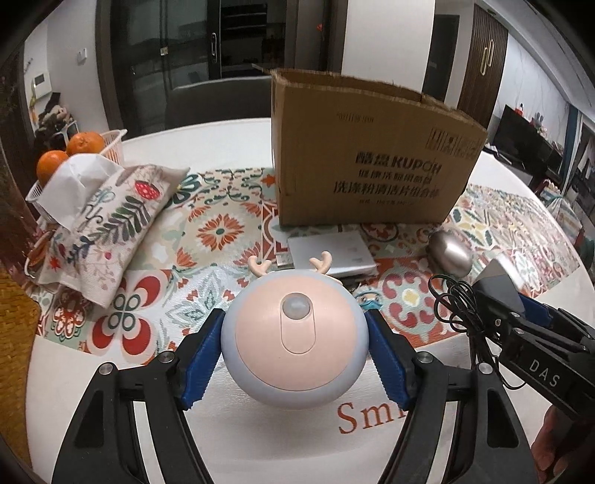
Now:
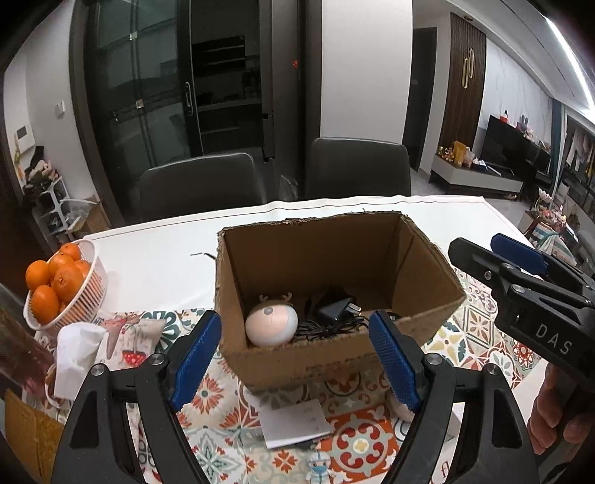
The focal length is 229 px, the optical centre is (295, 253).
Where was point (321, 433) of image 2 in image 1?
[365, 266]
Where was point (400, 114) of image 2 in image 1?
[417, 83]
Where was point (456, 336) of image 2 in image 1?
[480, 225]
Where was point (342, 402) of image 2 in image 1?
[382, 246]
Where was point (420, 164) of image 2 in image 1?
hidden
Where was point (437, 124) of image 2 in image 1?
[453, 105]
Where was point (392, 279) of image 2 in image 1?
hidden
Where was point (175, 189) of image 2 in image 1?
[204, 103]
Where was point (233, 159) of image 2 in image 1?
[263, 80]
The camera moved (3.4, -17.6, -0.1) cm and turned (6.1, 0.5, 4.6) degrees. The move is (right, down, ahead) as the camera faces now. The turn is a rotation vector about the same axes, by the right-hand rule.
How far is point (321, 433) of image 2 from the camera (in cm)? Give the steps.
Match in image 1: (365, 266)
Lens distortion: too large to triangulate
Depth by eye: about 19.8 cm
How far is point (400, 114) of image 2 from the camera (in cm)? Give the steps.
Match in image 1: (417, 83)
Lens distortion: too large to triangulate
Depth by eye: about 116.4 cm
